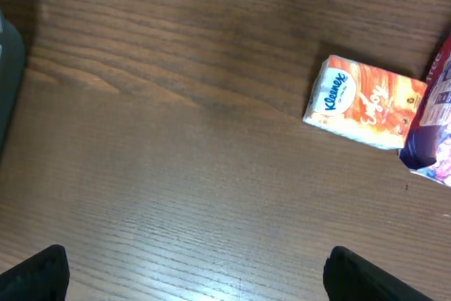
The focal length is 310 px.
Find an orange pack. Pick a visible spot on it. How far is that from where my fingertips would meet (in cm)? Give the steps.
Where the fingertips would meet: at (191, 263), depth ≈ 9.5 cm
Orange pack: at (366, 100), depth ≈ 22.9 cm
Ahead = object depth - fingertip depth = 22.9 - 9.5 = 13.4 cm
Right of the fingertips ≈ 12.9 cm
Down from the fingertips ≈ -7.4 cm
Total distance = √(ahead² + right² + down²) = √(13.4² + 12.9² + (-7.4)²) = 20.0 cm
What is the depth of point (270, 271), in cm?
26.6
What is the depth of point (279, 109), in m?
0.265
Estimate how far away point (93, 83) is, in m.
0.283
